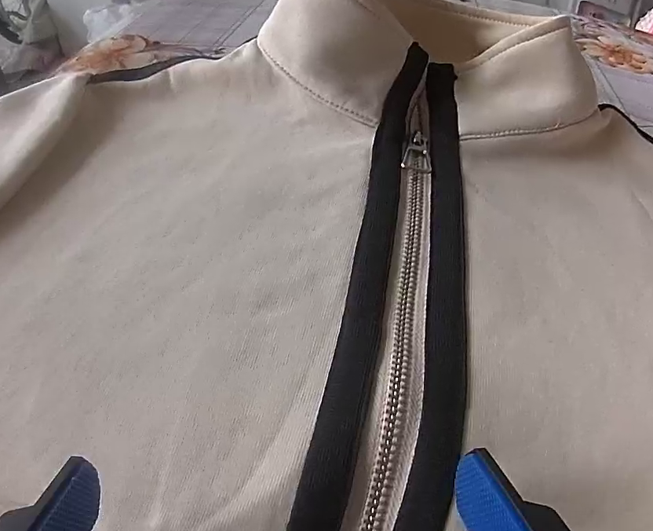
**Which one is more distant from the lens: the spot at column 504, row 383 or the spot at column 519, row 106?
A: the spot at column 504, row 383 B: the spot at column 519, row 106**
B

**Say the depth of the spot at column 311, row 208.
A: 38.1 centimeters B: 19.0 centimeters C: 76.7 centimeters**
B

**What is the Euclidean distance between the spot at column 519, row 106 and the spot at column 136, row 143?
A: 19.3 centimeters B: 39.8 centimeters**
A

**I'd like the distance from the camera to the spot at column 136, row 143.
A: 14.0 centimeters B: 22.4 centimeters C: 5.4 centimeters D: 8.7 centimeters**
B

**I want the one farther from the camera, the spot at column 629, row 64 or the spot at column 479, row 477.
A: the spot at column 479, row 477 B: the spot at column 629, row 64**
B

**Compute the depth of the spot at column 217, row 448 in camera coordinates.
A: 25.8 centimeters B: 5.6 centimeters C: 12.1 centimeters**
C

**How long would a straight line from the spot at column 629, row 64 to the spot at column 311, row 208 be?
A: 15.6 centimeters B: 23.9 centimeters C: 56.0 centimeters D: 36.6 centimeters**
D

